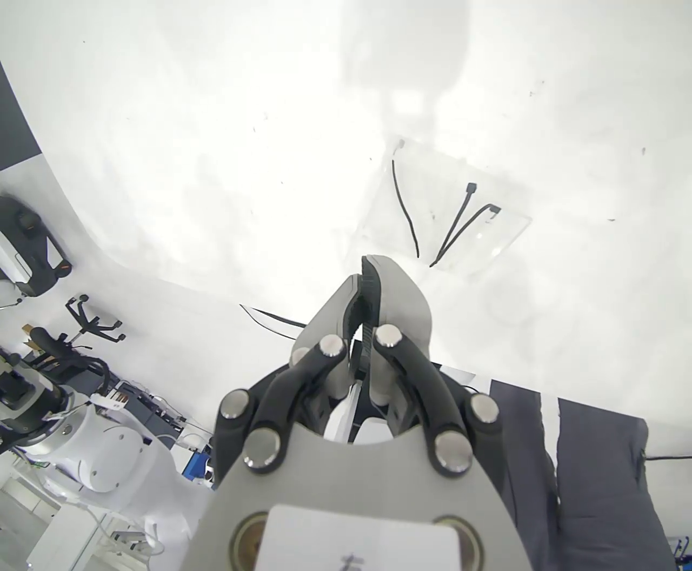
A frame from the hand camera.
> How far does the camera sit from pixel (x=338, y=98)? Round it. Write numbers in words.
seventeen centimetres
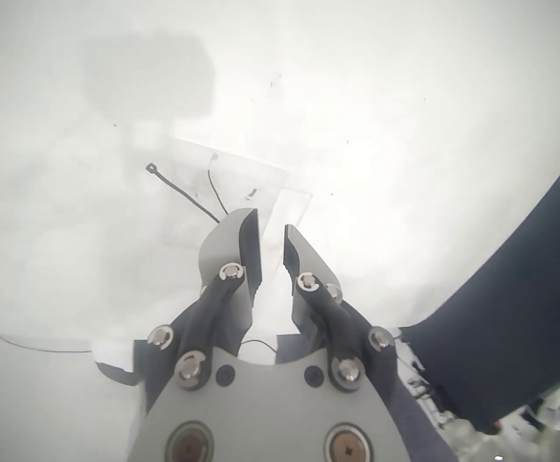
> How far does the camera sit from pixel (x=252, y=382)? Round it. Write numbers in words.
five centimetres
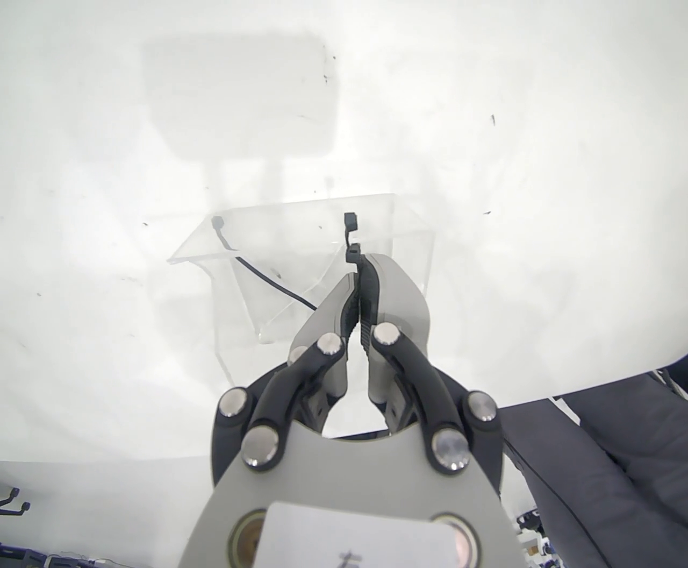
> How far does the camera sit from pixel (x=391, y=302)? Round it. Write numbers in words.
ten centimetres
